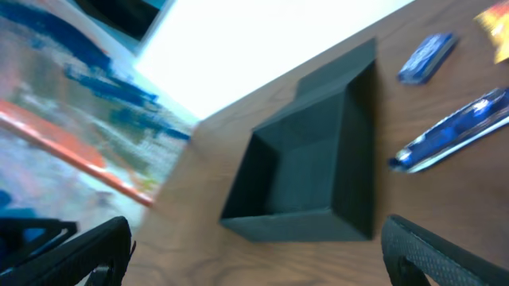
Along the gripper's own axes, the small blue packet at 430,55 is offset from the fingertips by 0.244 m right, 0.034 m up and 0.300 m forward.
